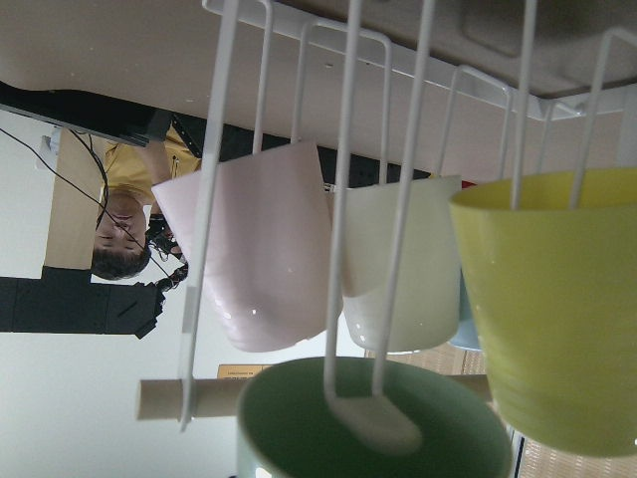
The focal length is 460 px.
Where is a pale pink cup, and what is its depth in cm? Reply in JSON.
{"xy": [255, 259], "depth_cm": 18.3}
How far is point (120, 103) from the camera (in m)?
0.539
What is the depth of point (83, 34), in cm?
31.4
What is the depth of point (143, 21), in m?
0.274
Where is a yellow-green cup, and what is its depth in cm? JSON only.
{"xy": [552, 309], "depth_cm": 13.4}
